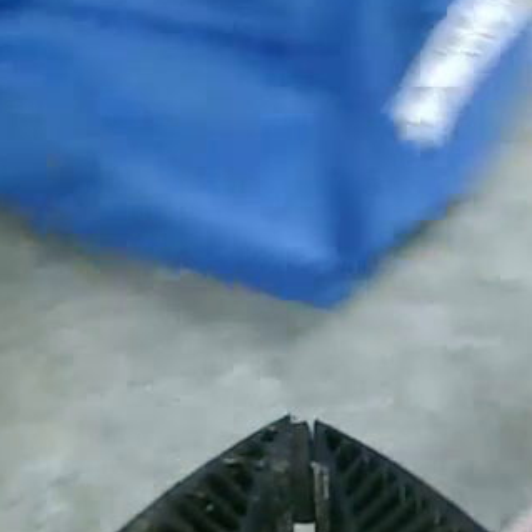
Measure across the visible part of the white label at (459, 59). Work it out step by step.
Actual size ≈ 2.0 cm
Endpoints: (429, 38), (482, 76)
Size in the image = √((482 − 429)² + (76 − 38)²) = 65 px
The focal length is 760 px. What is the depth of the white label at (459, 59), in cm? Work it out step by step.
Distance = focal length × actual size ÷ size in the image = 760 × 2.0 ÷ 65 = 23.4 cm
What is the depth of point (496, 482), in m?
0.269
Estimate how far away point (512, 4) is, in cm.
23.8
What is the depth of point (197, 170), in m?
0.222
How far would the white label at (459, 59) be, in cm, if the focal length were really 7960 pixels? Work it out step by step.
Distance = focal length × actual size ÷ size in the image = 7960 × 2.0 ÷ 65 = 244.9 cm
